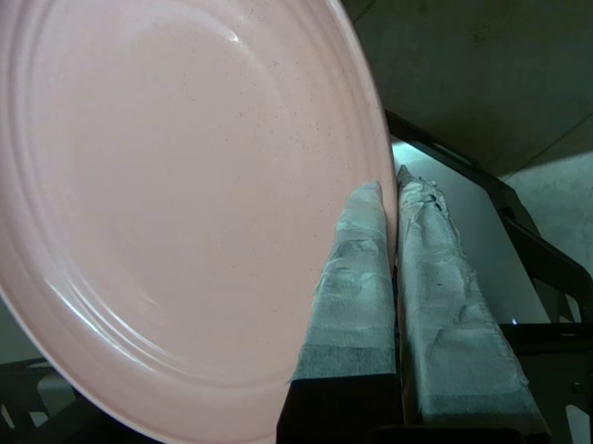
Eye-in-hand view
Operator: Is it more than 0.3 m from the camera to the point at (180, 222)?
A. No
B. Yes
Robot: A.
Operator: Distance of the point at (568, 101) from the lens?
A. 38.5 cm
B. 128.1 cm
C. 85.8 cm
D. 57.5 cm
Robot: D.
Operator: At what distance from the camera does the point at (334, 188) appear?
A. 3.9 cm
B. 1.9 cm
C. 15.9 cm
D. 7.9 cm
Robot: C.
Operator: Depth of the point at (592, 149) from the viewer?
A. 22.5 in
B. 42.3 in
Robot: A.
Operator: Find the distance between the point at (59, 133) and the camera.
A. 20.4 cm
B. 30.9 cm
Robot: A.
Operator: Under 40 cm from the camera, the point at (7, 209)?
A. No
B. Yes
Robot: B.
